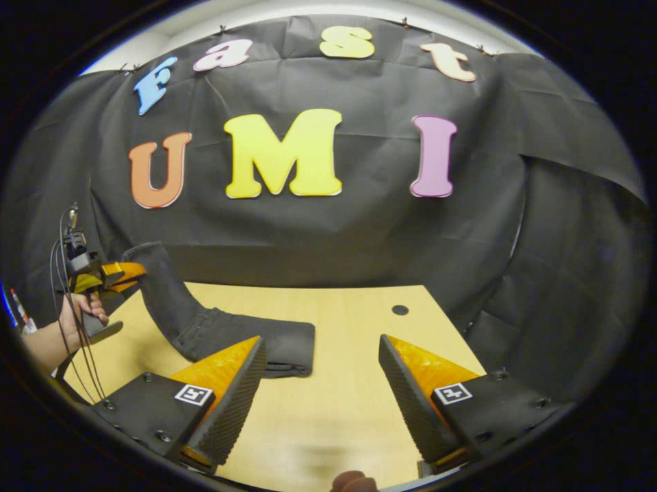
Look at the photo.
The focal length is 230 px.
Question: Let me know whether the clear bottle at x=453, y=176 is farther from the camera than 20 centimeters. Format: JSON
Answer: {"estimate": null}

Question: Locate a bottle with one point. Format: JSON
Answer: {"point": null}

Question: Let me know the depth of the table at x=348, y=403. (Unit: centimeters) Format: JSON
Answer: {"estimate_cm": 33.0}

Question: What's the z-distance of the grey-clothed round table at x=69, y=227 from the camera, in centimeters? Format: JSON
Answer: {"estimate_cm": null}

